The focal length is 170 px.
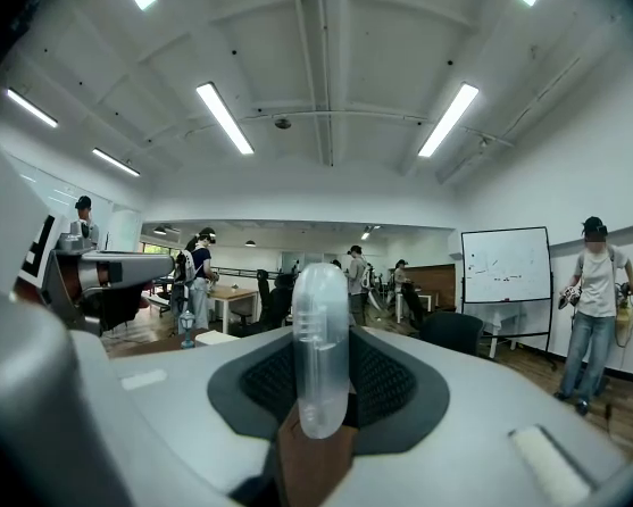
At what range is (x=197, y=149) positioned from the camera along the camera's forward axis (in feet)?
9.826

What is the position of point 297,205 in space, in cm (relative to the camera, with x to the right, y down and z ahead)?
(-37.9, -92.6, 322.5)

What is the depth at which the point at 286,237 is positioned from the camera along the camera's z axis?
5.822 metres

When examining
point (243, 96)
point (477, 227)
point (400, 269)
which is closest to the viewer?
point (243, 96)

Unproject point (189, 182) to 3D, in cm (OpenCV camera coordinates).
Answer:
(-319.2, -170.7, 359.7)

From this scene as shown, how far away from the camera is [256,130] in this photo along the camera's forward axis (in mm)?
2526

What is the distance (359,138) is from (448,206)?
224.4cm

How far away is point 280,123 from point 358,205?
1.979 m

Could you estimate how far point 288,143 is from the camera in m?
2.878

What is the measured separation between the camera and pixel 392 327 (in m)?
3.212

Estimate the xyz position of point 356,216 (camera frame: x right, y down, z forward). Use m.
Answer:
(0.736, -0.689, 3.082)

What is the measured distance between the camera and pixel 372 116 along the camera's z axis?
1.995m

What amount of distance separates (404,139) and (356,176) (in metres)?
1.138

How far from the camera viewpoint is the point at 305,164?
327.3 cm

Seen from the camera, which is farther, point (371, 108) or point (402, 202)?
point (402, 202)

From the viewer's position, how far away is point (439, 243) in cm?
364.6

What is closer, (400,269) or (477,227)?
(477,227)

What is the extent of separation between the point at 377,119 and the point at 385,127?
0.211 metres

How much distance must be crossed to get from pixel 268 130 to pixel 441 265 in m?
4.714

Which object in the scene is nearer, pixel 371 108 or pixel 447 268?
pixel 371 108

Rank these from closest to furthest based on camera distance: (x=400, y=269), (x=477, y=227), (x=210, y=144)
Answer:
(x=477, y=227) < (x=210, y=144) < (x=400, y=269)

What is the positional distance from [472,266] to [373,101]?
8.232 ft

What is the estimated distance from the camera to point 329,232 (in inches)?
225.22
